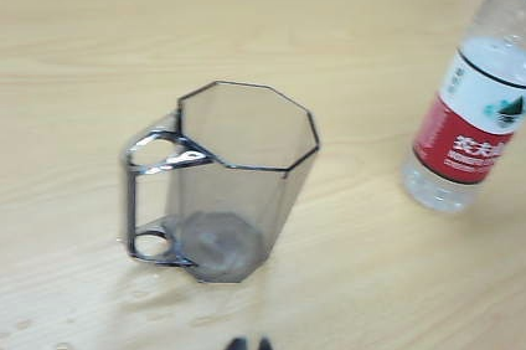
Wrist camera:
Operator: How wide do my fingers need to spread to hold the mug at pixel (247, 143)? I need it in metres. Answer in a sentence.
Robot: Measured across, the mug at pixel (247, 143) comes to 0.100m.
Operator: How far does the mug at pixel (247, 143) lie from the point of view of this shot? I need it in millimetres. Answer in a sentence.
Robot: The range from the camera to the mug at pixel (247, 143) is 354mm.
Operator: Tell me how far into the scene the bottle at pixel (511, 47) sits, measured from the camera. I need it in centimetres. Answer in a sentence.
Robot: Along the camera's viewing axis, the bottle at pixel (511, 47) is 38.2cm out.
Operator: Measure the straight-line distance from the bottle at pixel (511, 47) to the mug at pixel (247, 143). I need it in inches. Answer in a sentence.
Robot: The vector from the bottle at pixel (511, 47) to the mug at pixel (247, 143) has a length of 7.4in.
